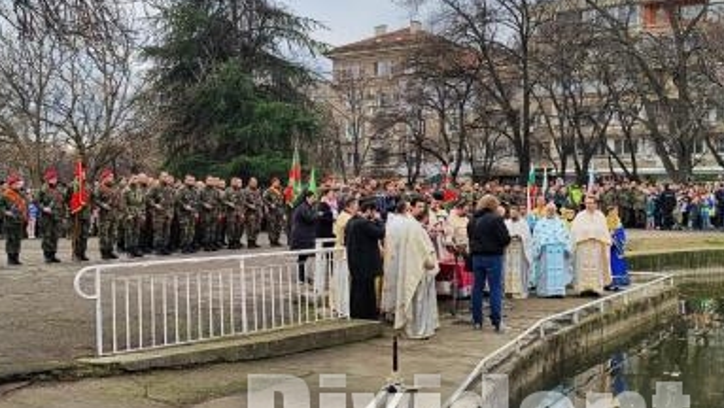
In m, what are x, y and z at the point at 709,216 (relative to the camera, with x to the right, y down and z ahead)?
(12.11, 0.43, 32.97)

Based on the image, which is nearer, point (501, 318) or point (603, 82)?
point (501, 318)

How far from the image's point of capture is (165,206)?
1946 centimetres

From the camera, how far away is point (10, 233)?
16.8 metres

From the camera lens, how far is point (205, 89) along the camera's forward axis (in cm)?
2967

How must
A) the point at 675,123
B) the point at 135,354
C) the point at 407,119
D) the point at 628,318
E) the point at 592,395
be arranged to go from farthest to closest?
the point at 407,119 → the point at 675,123 → the point at 628,318 → the point at 592,395 → the point at 135,354

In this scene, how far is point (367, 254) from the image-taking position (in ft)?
37.6

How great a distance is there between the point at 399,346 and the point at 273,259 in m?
1.78

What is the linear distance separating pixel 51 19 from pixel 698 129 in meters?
36.2

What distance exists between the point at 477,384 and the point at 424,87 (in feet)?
146

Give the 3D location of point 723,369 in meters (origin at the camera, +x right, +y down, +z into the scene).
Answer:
(4.63, 2.12, 12.15)

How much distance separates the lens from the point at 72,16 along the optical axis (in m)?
10.2

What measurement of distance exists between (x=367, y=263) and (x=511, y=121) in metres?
36.6

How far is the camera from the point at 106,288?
1282cm

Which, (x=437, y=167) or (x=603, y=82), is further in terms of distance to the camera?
(x=437, y=167)

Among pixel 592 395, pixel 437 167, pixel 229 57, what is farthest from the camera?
pixel 437 167

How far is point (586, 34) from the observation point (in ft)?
137

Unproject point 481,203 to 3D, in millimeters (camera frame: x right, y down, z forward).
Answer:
(1541, -12, 12192)

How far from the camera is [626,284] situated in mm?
17433

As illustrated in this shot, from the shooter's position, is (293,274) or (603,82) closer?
(293,274)

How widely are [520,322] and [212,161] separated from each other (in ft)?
62.4

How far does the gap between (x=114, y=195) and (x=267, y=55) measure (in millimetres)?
13951

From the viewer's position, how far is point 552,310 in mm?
14334
